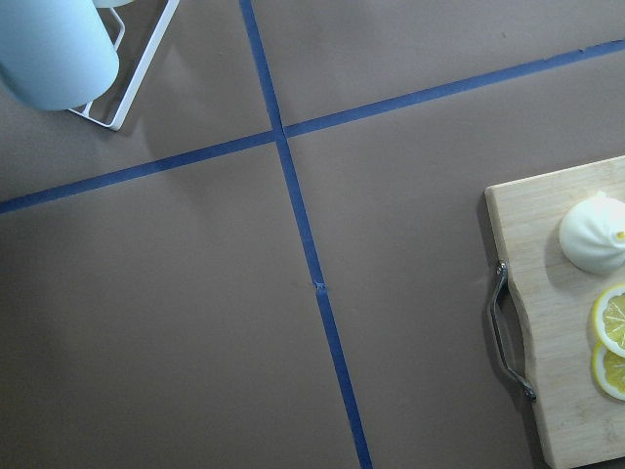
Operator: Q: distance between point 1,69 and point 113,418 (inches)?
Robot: 11.1 in
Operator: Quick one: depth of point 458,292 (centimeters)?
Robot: 38.5 cm
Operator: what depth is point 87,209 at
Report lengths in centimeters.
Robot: 39.0 cm
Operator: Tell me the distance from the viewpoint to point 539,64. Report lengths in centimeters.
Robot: 38.6 cm
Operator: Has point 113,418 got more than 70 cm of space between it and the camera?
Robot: no
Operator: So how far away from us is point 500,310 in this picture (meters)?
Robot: 0.385 m
